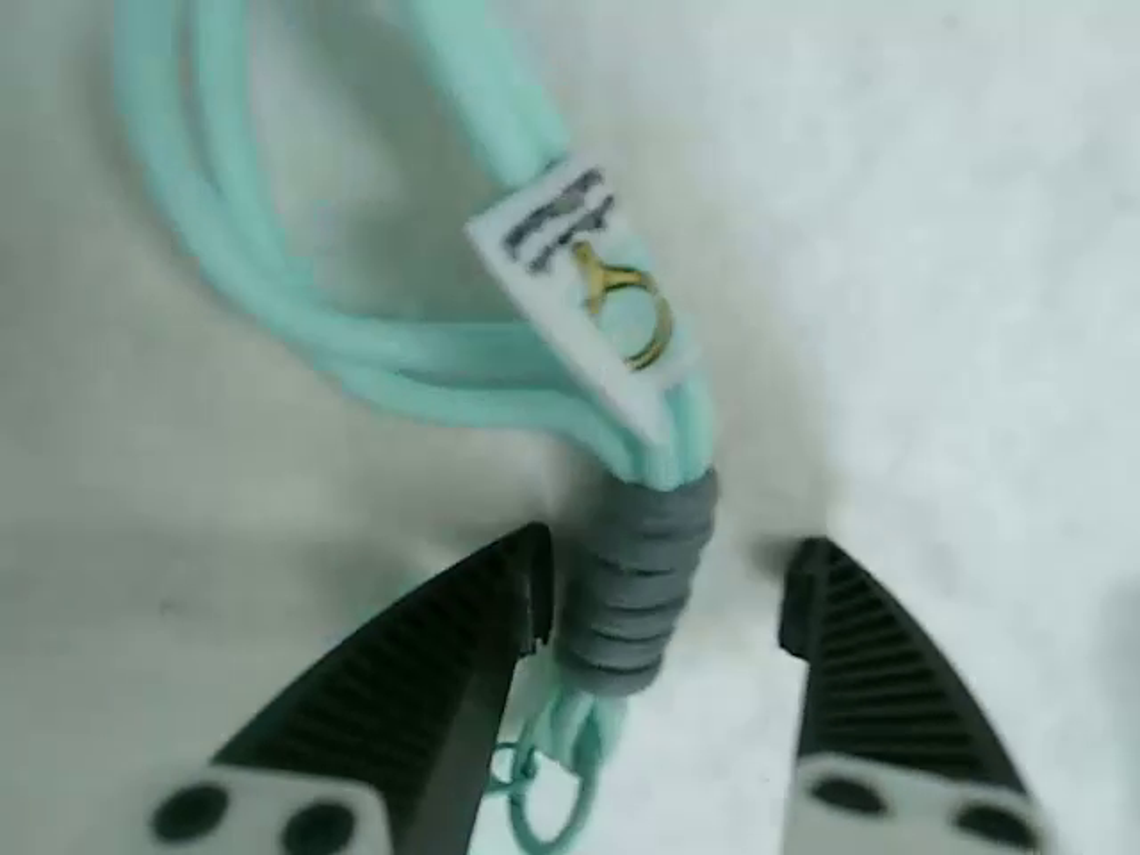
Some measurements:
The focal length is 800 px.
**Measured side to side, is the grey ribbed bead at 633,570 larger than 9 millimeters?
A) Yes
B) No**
A

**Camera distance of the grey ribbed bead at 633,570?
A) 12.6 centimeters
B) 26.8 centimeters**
A

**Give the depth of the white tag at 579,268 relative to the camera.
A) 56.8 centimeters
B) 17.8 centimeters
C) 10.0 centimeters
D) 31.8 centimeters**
C

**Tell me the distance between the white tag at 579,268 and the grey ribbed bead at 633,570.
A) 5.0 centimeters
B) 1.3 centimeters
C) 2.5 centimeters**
A

